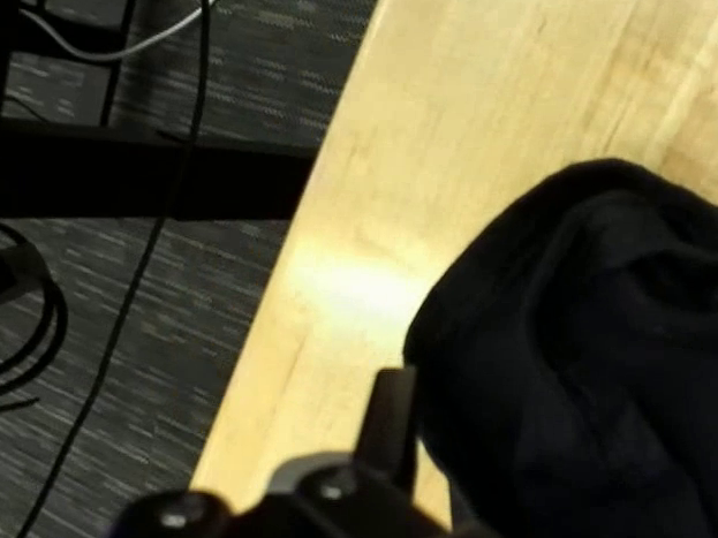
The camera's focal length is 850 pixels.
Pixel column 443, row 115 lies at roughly 24.9 cm from the camera.
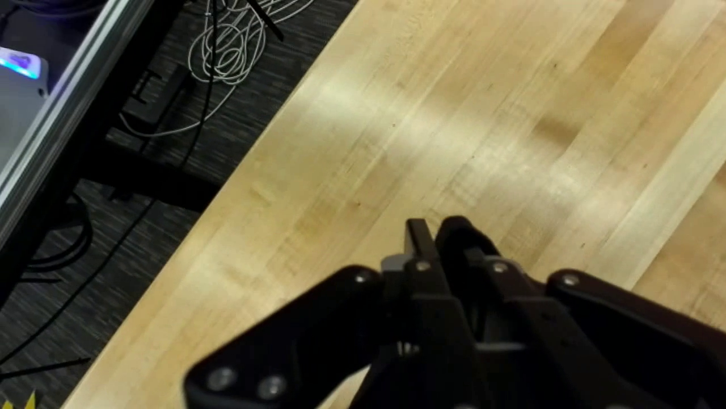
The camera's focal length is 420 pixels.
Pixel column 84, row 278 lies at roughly 161.5 cm from the camera.
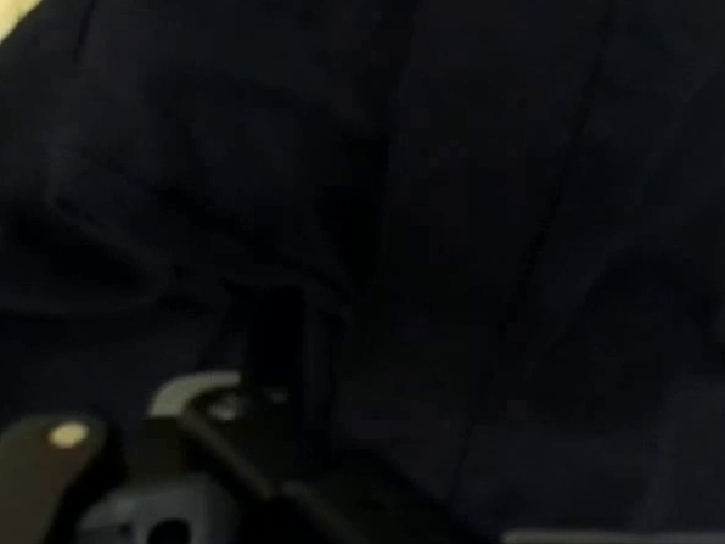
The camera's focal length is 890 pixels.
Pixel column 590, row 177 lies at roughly 16.0 cm from the camera.
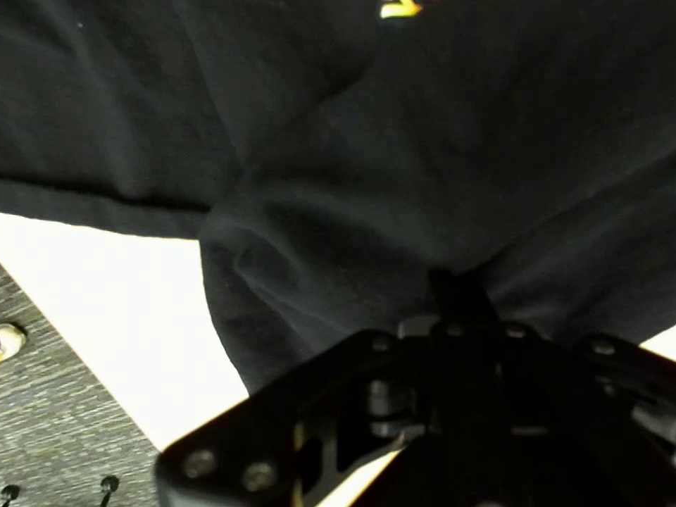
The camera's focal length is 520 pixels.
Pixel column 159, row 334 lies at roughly 28.7 cm from the camera.
